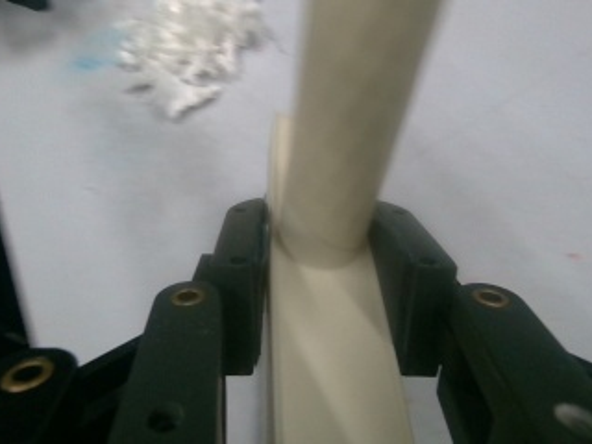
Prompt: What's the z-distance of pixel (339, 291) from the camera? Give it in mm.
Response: Around 90 mm

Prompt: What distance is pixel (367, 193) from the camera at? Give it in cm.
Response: Around 8.9 cm

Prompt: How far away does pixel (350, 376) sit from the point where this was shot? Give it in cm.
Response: Around 7.6 cm

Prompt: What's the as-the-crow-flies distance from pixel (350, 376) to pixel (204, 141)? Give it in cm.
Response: Around 19.4 cm

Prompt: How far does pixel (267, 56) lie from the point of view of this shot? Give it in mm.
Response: Around 273 mm

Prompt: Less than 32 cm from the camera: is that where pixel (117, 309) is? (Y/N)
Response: Y

